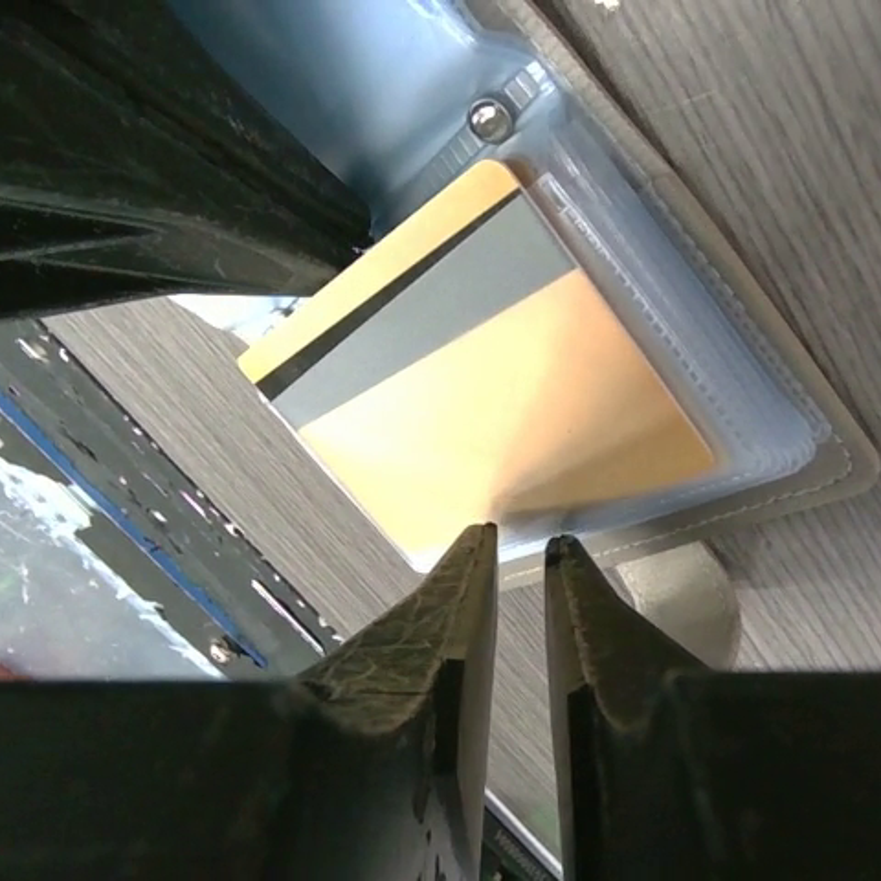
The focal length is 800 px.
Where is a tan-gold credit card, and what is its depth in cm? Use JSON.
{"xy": [459, 380], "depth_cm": 12.8}
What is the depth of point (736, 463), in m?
0.123
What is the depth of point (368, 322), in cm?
12.7
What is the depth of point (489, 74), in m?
0.106
